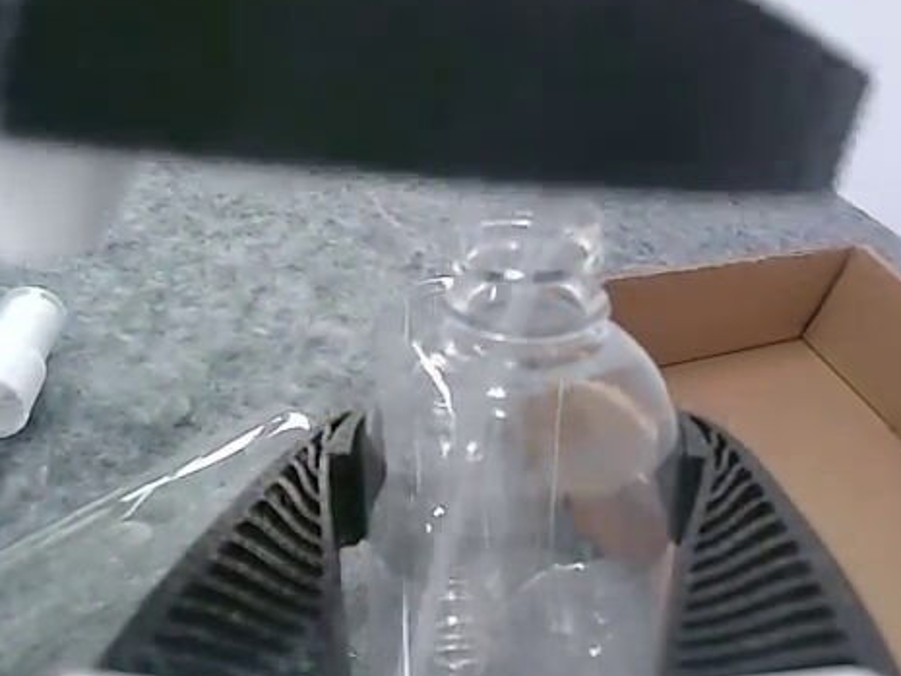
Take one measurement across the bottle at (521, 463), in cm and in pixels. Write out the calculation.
Physical size: about 3.9 cm
Endpoints: (374, 458), (658, 468)
Size in the image = sqrt((658 - 374)^2 + (468 - 458)^2) = 284 px
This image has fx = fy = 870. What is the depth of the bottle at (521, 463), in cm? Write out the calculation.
Depth = focal length * physical size / size in the image = 870 * 3.9 / 284 = 11.9 cm
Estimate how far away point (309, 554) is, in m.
0.10
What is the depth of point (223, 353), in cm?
26.2
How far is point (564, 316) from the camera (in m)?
0.12
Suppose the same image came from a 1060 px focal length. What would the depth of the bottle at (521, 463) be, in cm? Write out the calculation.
Depth = focal length * physical size / size in the image = 1060 * 3.9 / 284 = 14.6 cm
